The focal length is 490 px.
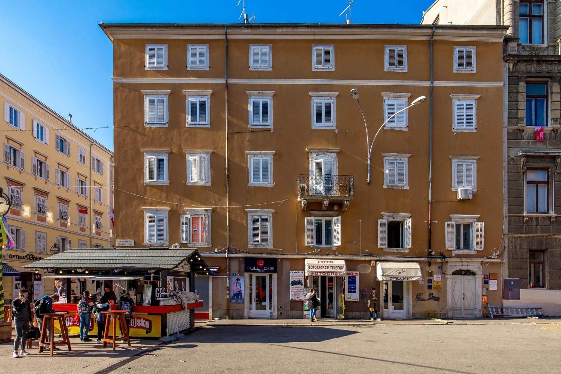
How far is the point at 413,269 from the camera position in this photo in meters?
25.7

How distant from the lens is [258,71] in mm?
27328

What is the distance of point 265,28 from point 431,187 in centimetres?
1260

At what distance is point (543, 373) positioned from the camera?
11555 millimetres

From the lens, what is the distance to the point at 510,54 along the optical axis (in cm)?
2695

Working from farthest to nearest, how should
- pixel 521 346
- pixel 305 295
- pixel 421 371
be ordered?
pixel 305 295 > pixel 521 346 > pixel 421 371

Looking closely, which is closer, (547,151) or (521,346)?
(521,346)

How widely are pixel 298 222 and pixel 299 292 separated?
3.73 m

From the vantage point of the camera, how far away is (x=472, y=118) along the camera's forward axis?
2719cm

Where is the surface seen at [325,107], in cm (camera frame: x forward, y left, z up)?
(2720, -250, 437)

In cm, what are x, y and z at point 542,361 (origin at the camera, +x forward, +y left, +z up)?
(1301, -691, -460)

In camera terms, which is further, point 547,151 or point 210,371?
point 547,151

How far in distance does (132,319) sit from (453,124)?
19622 millimetres

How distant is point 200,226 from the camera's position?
2648cm

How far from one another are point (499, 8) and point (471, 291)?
15927mm

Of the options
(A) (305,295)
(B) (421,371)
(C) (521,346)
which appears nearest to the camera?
(B) (421,371)

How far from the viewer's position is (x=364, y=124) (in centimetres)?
2708

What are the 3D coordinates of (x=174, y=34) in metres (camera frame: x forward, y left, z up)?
(27.19, 5.87, 8.41)

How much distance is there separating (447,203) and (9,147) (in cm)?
2892

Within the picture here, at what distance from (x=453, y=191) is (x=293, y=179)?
879 cm

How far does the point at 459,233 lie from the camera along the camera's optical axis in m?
26.8

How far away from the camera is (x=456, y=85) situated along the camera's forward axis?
89.8 feet
